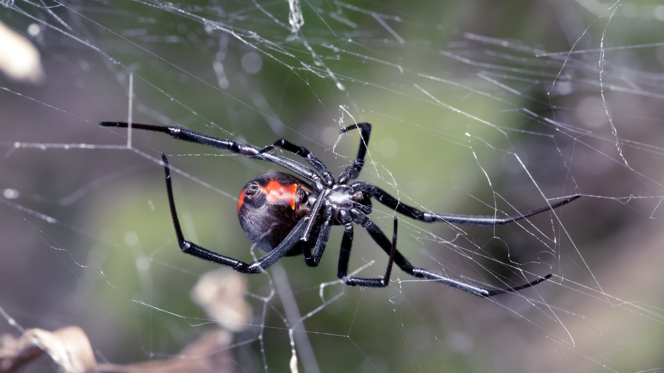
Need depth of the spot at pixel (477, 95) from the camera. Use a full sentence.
The estimated depth of the spot at pixel (477, 95) from the camera is 4.8 cm.
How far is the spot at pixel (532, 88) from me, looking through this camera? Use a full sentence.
Along the camera's viewing axis, the spot at pixel (532, 88) is 4.9 cm out.
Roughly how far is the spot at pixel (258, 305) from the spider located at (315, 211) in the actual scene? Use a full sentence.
The real-world distance between the spot at pixel (258, 305) and the spider located at (315, 211) is approximately 2.1 cm.
